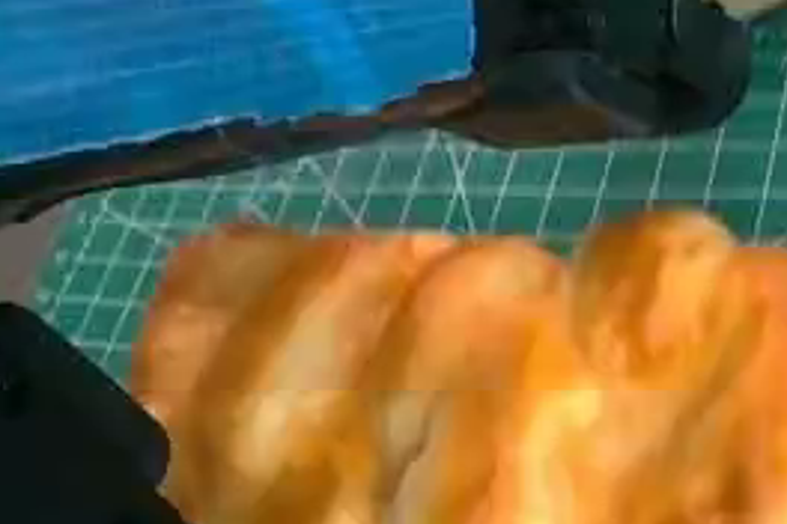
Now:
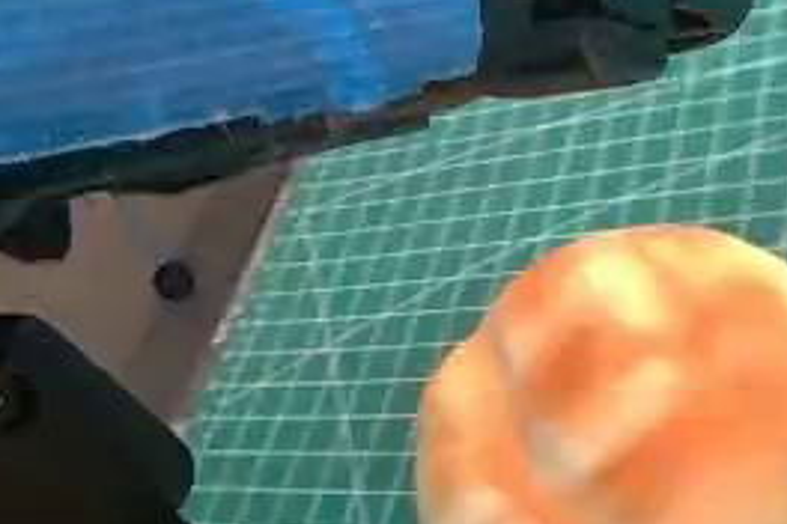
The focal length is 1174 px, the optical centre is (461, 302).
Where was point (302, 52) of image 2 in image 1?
moved
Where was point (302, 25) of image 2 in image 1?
moved
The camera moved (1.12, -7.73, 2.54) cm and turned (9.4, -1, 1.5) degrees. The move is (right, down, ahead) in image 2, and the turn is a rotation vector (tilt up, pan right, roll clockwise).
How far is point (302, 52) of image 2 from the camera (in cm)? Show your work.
Match in image 1: it moved, so can't triangulate
Depth ≈ 6.9 cm
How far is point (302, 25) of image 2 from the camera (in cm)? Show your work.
Match in image 1: it moved, so can't triangulate
Depth ≈ 6.9 cm
